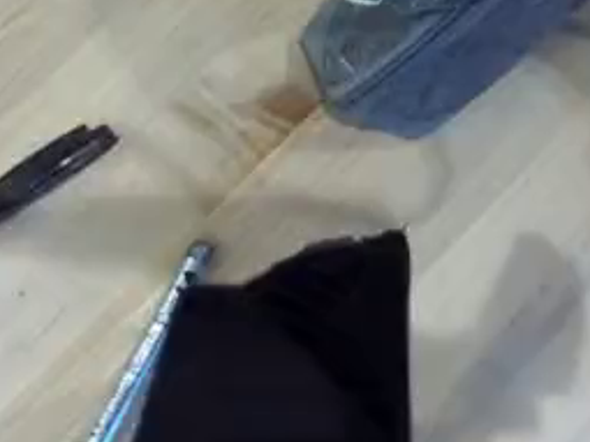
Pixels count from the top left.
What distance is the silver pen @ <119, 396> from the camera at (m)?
0.375 metres
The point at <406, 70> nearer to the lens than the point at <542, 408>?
yes
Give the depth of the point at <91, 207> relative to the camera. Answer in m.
0.382 metres
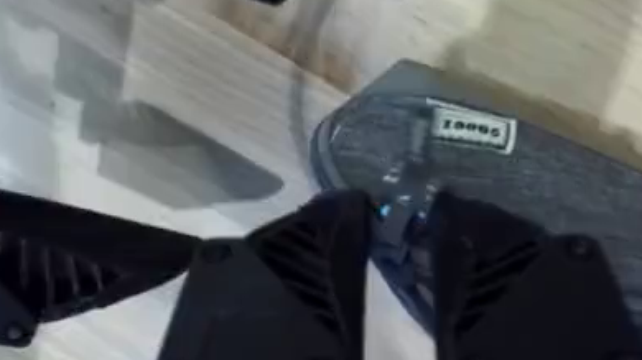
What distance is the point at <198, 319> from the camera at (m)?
0.124 metres
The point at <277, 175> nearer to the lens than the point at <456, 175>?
no
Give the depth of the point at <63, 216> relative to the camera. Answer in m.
0.225 metres
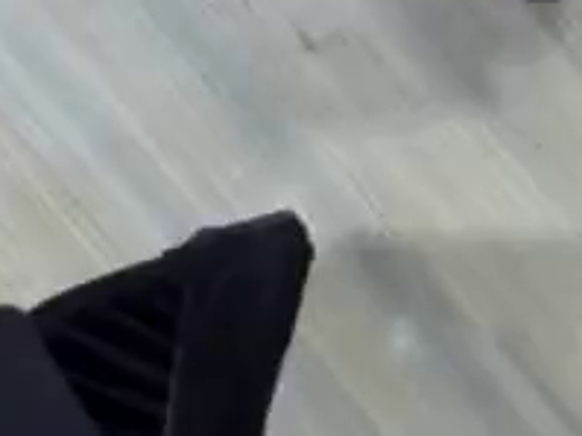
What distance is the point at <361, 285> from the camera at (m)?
0.415 metres
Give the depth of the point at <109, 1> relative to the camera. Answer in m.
0.417 metres
